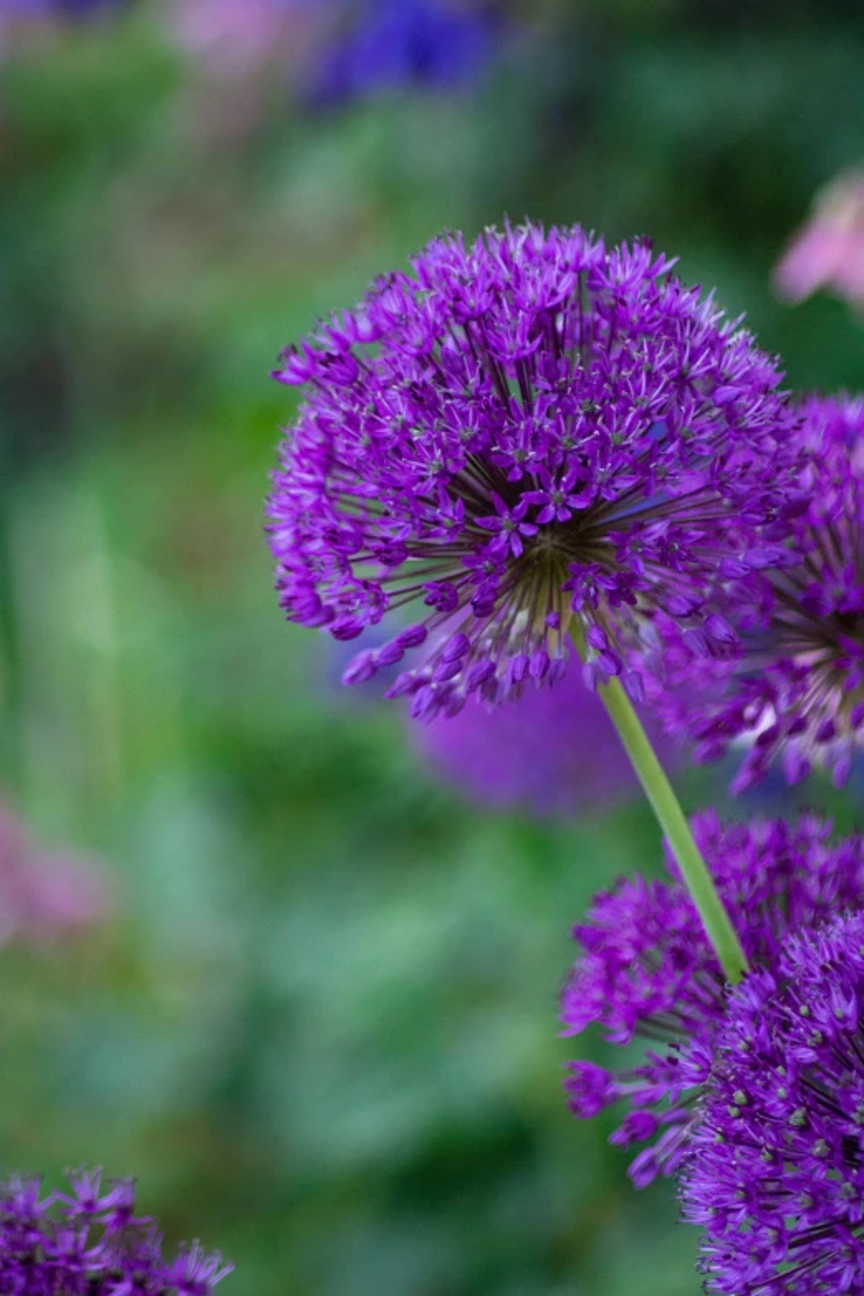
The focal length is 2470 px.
Input: Looking at the purple floret at (527, 467), how wide is it?
Output: 92 millimeters
